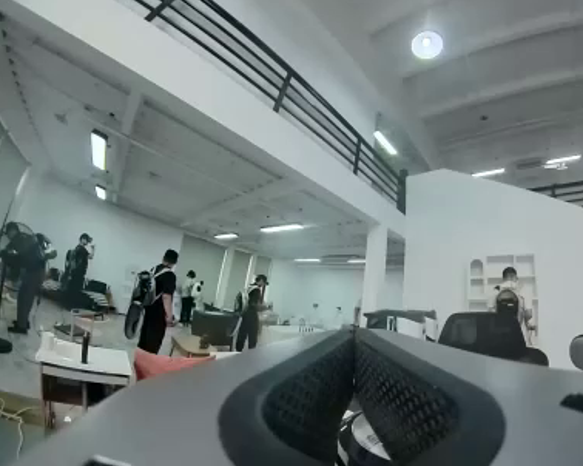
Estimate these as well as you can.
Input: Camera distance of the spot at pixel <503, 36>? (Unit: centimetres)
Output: 253.4 cm
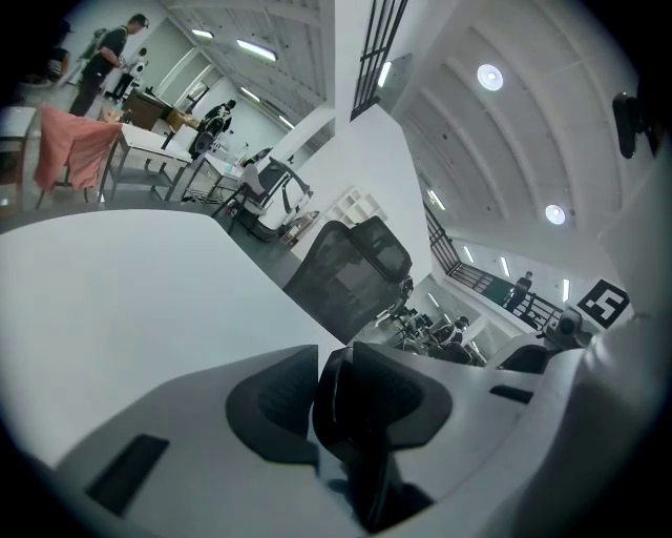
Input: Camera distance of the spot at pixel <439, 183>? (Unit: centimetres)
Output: 605.8 cm
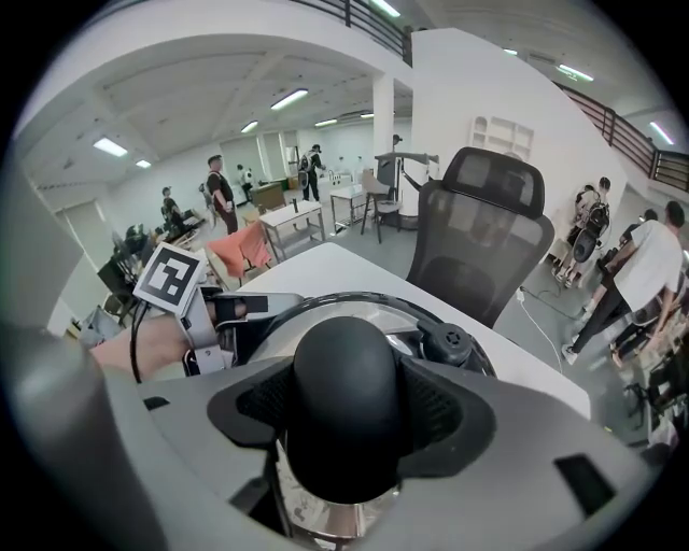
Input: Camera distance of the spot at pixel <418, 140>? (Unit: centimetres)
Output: 247.3 cm
